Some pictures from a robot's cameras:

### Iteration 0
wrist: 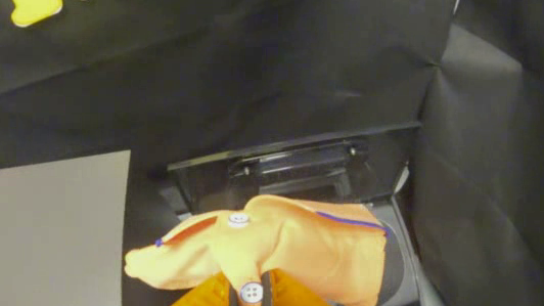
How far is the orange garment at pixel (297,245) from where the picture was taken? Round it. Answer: 16 centimetres or so.

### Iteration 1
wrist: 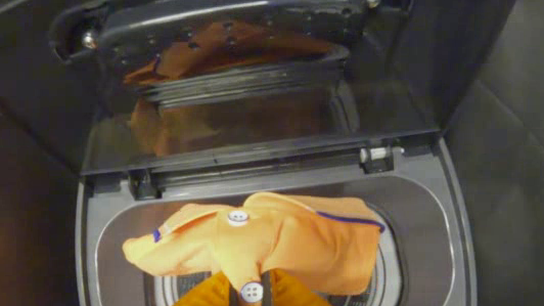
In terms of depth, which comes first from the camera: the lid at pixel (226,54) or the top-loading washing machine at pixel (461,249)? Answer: That would be the lid.
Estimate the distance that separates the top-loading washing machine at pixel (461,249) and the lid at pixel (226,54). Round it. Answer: 26 centimetres
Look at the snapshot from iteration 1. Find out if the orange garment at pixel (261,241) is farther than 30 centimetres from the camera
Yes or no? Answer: No
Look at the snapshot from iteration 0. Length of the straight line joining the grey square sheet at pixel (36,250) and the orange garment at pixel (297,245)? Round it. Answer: approx 38 centimetres

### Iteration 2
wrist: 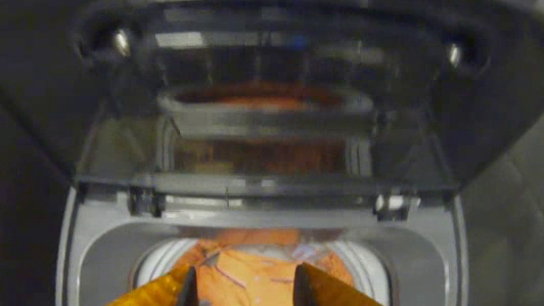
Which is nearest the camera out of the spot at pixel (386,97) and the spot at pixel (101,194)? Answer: Should be the spot at pixel (386,97).
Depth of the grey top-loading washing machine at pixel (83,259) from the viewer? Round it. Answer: About 22 centimetres from the camera.
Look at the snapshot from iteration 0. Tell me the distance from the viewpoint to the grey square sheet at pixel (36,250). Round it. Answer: About 33 centimetres.
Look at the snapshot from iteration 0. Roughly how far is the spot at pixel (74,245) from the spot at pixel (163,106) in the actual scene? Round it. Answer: 54 centimetres or so.

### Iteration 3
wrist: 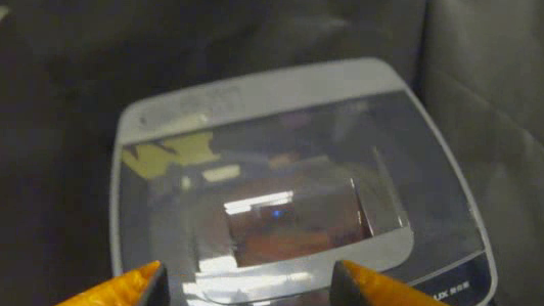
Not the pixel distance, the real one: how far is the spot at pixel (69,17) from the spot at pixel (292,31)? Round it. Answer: About 45 centimetres apart.
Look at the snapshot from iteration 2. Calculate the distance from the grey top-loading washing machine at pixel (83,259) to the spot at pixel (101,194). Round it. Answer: 7 centimetres or so.
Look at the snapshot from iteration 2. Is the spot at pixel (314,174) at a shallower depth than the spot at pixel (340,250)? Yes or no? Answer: Yes
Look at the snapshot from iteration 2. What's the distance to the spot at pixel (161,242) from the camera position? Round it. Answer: 27 centimetres or so.
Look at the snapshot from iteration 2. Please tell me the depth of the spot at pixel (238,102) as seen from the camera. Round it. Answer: 17 centimetres from the camera.
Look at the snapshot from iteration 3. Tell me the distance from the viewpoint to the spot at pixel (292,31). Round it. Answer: About 64 centimetres from the camera.
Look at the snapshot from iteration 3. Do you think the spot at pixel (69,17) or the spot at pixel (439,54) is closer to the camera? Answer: Looks like the spot at pixel (69,17).
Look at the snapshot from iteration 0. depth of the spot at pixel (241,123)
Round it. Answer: The depth is 95 centimetres.
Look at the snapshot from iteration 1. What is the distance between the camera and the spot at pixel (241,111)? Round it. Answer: It's 23 centimetres away.
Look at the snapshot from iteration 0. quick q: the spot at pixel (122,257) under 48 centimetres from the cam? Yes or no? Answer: Yes
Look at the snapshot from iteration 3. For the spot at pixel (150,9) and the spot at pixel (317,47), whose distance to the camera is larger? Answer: My answer is the spot at pixel (317,47).
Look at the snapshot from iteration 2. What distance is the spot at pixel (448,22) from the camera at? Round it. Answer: Roughly 12 centimetres from the viewpoint.
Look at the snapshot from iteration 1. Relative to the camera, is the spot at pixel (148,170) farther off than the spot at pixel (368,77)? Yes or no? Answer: Yes
